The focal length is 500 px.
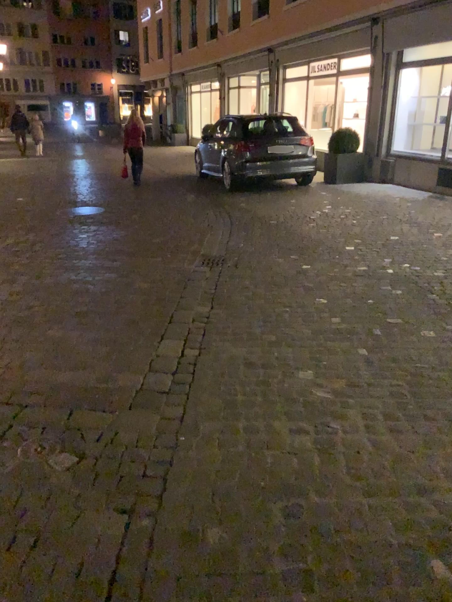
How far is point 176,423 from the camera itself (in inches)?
91.8

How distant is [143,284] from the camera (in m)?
4.24

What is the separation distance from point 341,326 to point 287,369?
0.73 meters

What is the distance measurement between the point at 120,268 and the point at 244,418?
106 inches

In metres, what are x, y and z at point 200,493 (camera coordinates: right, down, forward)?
(-0.09, 0.75, 1.88)

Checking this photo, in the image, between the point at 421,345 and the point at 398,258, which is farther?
the point at 398,258

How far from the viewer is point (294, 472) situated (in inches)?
77.2

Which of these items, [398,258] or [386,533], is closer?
[386,533]

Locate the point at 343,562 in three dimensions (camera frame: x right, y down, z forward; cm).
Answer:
(37, 83, 155)

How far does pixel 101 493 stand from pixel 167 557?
0.40 meters

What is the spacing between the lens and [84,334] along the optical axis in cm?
325

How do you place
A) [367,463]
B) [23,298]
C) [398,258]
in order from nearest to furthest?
[367,463], [23,298], [398,258]

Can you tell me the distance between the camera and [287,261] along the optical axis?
4.93 metres

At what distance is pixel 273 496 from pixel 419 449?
2.18 ft

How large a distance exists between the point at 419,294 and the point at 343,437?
6.97 feet

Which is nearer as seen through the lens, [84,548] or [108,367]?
[84,548]

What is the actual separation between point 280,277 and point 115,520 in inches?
117

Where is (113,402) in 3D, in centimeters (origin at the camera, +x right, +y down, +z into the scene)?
(-56, 54, 249)

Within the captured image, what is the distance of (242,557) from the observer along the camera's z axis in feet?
5.24

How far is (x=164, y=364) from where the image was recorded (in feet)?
9.47

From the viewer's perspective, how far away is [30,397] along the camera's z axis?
8.22 feet

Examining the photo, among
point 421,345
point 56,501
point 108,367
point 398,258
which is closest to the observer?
point 56,501

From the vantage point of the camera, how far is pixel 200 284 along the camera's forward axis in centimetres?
429
